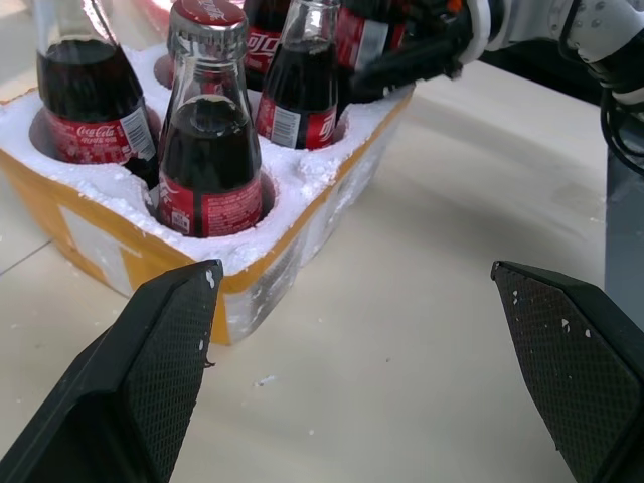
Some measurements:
Between the surface at x=317, y=293 and the surface at x=188, y=40, the one closer to the camera is the surface at x=188, y=40.
Between the surface at x=117, y=232 and the surface at x=317, y=293, the distance is 0.137 meters.
Judging by eye, the surface at x=582, y=342 is 0.068 meters from the camera.
Between the surface at x=190, y=165 and the surface at x=285, y=273, the nearer to the camera turns out to be the surface at x=190, y=165.
Taking depth into account, the surface at x=285, y=273 and the surface at x=190, y=165 are 0.087 meters apart.
In the real scene, the surface at x=75, y=111 and the surface at x=582, y=342 are separated by 0.223 meters, point to point.
Along the camera's viewing axis, the surface at x=117, y=232 is 0.190 meters out.
